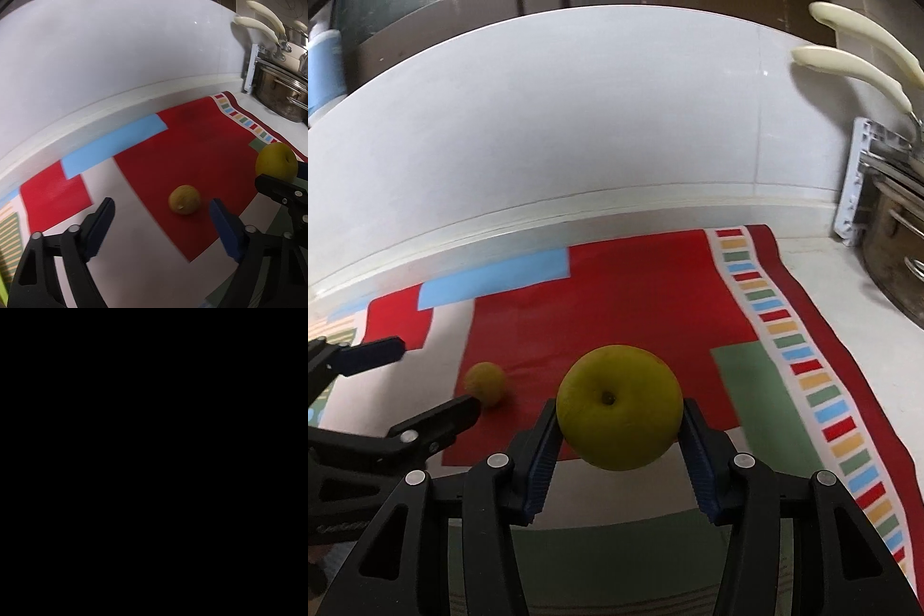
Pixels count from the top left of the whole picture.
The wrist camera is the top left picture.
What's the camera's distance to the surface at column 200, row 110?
It's roughly 24.3 cm from the lens.
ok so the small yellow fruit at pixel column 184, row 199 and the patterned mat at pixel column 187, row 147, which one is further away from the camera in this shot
The patterned mat, I'd say.
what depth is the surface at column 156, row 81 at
22.5 cm or so.
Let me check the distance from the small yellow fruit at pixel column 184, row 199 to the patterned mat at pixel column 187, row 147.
Around 8.8 cm, point to point.
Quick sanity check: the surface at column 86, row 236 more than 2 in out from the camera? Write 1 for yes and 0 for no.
1
